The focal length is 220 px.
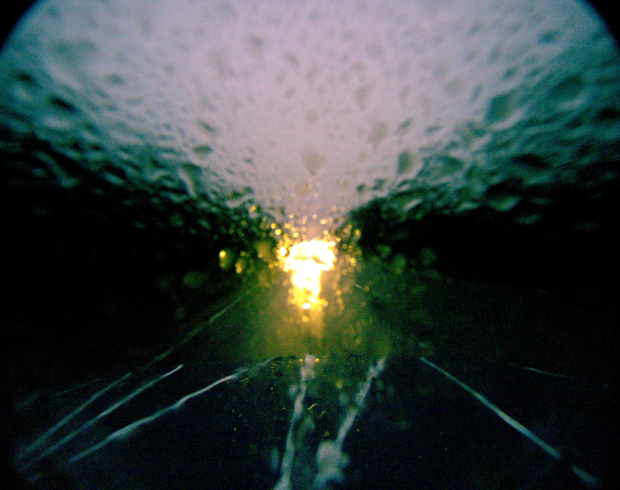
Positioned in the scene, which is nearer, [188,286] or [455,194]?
[188,286]

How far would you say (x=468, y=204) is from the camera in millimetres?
14166

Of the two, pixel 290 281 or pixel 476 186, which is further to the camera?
pixel 476 186

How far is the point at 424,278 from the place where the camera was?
10.3 m

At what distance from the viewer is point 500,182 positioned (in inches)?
596

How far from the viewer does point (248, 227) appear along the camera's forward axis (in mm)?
32094

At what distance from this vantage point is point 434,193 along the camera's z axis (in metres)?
24.7

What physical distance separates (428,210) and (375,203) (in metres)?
14.6

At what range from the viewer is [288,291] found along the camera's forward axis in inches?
314

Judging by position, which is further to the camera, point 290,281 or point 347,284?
point 290,281

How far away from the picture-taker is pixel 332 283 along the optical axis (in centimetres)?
938

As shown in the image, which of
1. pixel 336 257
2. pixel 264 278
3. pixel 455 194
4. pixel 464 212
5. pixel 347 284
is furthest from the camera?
pixel 336 257

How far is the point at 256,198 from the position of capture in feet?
225

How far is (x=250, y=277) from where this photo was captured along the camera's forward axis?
38.0 feet

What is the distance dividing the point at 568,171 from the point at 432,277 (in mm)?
8160

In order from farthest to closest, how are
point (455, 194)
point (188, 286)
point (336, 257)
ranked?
point (336, 257), point (455, 194), point (188, 286)

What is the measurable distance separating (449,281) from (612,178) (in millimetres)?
6342

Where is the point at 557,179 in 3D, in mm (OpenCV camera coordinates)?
(12008, -3303, 10630)

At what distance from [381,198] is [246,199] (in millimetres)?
33014

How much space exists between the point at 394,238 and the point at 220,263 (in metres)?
21.8

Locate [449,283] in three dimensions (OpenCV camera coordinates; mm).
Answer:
(5570, 1453, 8756)

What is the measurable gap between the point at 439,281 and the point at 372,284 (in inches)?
121

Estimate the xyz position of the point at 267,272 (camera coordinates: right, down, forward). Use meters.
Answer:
(-2.77, 1.61, 13.83)
